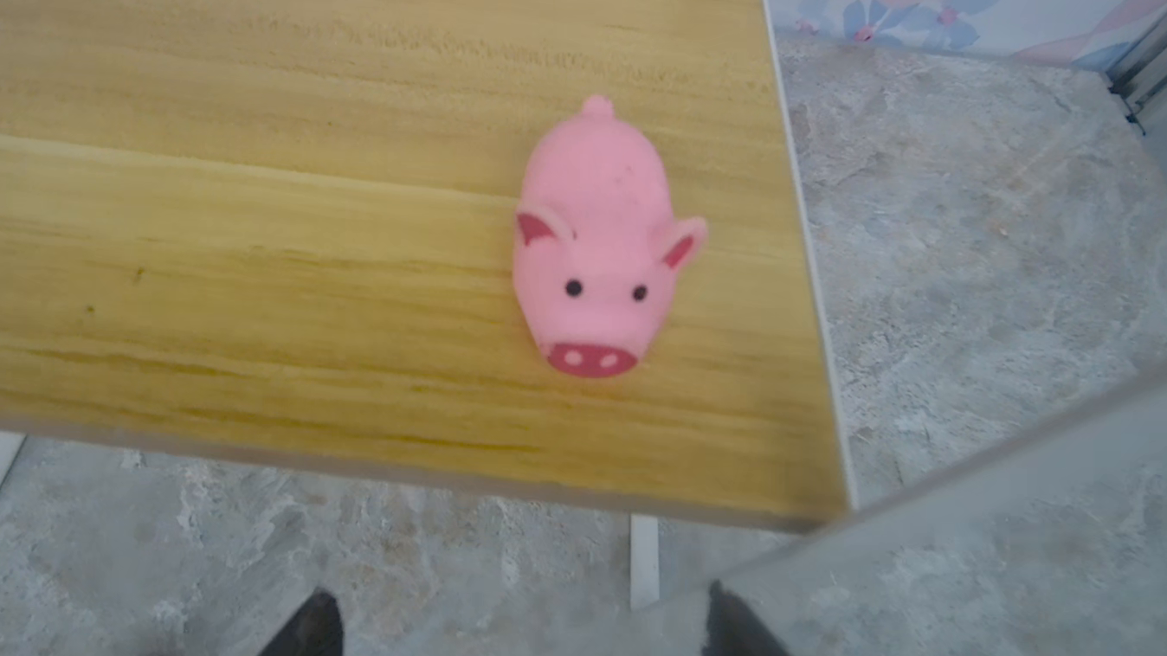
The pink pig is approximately 1.2in in width.
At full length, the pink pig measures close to 1.7in.
